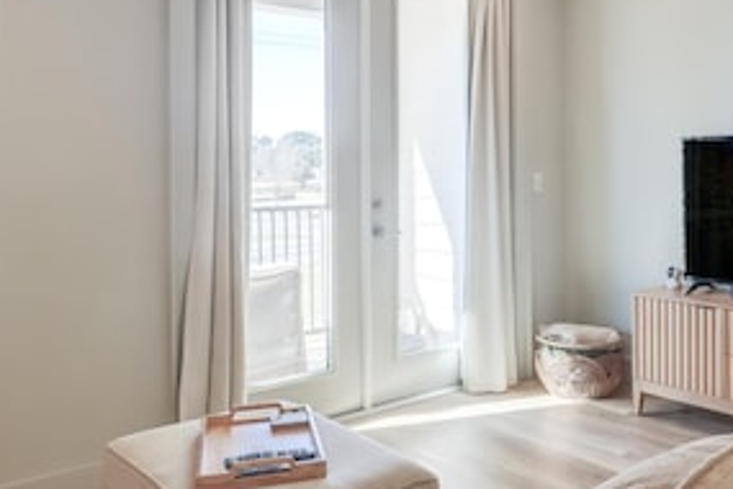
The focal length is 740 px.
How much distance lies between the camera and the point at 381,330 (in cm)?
392

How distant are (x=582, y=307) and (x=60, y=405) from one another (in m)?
2.78

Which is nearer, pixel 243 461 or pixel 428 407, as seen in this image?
pixel 243 461

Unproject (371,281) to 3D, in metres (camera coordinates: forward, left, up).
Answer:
(3.86, -0.05, -0.18)

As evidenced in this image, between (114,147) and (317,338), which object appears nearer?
(114,147)

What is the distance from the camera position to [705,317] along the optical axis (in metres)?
3.22

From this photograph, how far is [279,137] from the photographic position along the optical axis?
355cm

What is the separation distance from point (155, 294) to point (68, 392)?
45cm

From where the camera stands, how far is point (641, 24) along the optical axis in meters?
3.88

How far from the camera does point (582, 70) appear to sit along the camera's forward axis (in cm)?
427

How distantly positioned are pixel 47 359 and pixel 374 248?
1.50 m

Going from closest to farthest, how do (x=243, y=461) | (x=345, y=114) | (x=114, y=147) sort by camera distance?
(x=243, y=461), (x=114, y=147), (x=345, y=114)

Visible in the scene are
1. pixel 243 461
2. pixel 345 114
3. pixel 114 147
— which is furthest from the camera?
pixel 345 114

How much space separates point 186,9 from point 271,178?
0.84 meters

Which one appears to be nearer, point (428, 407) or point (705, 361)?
point (705, 361)

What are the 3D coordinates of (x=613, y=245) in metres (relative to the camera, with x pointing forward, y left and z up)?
(4.18, -1.45, -0.01)

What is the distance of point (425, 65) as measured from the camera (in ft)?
13.0

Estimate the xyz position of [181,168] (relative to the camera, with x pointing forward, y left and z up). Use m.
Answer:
(3.17, 0.71, 0.32)

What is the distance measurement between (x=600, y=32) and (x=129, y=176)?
2674 mm

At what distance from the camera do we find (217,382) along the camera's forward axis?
3.26m

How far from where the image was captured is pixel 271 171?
140 inches

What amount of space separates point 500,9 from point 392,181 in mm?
1151

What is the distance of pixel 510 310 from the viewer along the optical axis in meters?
4.16
